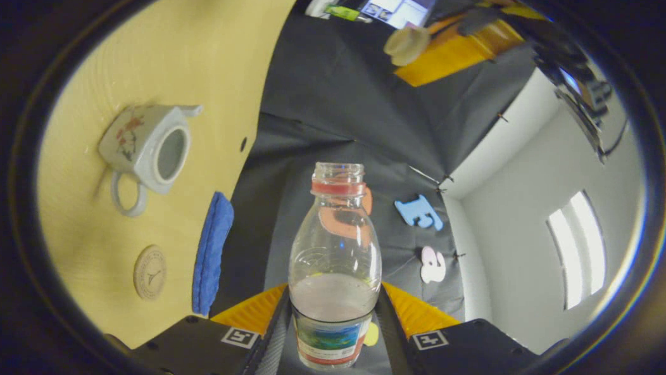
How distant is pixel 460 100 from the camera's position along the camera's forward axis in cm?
87.2

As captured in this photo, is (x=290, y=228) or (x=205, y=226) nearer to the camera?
(x=205, y=226)

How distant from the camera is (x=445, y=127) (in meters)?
1.10

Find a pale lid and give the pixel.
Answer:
(406, 44)

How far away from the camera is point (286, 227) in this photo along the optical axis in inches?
28.77

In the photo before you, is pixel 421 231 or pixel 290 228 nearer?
pixel 290 228

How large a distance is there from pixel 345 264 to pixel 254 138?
88.9cm

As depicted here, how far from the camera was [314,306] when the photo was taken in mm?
102

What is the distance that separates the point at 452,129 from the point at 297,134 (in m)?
0.94

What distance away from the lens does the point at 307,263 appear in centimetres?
10.7

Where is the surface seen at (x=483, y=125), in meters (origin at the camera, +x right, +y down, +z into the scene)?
(0.859, -0.416, 0.891)

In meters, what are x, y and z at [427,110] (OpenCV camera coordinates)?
(0.584, -0.551, 1.094)

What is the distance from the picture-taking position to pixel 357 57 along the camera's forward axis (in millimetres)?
848

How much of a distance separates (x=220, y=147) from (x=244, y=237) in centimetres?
35.2

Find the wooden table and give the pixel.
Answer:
[197,44]

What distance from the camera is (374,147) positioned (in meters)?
1.29

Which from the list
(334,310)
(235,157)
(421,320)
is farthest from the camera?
(235,157)

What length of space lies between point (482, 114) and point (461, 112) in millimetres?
128

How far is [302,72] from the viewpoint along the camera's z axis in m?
0.87
